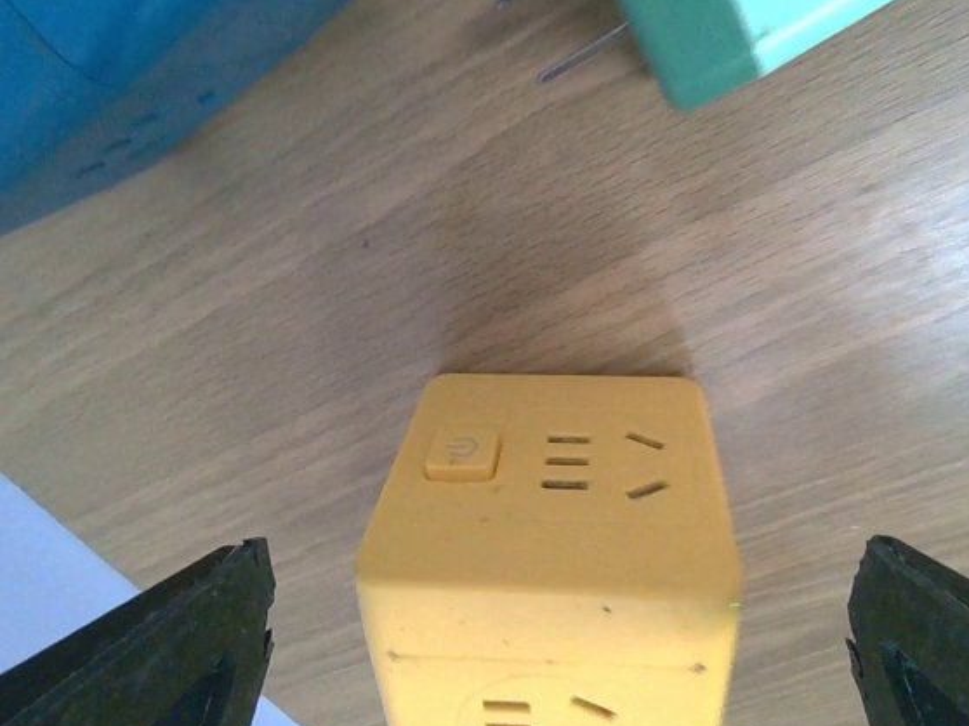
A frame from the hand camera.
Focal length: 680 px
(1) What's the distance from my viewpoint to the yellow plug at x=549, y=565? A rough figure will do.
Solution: Looks like 4 in.
